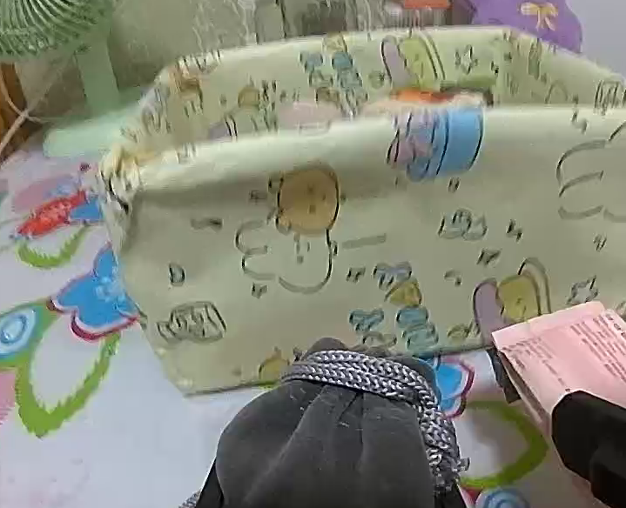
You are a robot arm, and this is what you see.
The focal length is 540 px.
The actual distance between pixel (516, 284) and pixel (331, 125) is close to 86 mm.
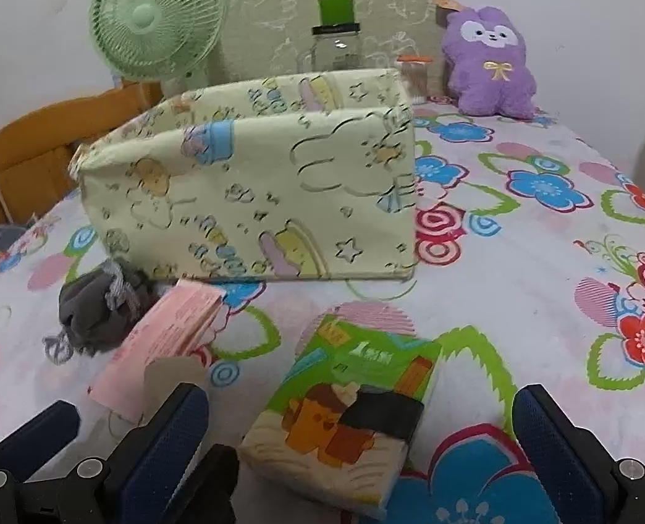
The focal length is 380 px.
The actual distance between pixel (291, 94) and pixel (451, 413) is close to 263 mm.
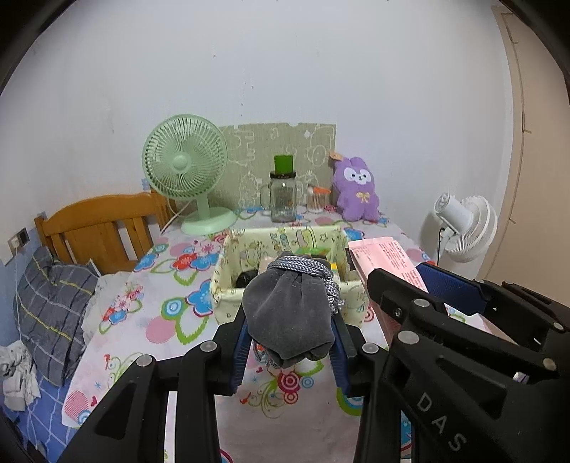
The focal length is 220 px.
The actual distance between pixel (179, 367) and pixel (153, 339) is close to 282 mm.
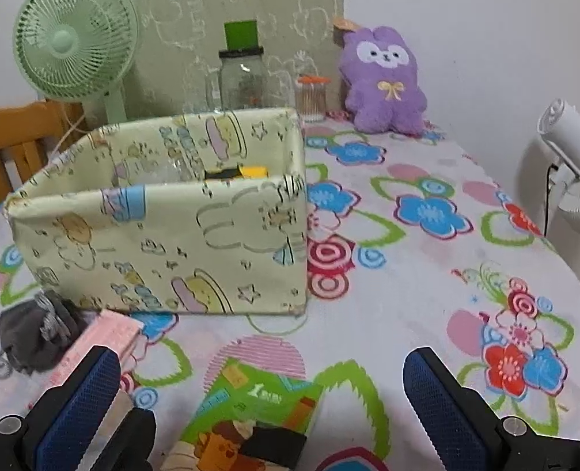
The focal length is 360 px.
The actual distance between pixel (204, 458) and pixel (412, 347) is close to 137 mm.
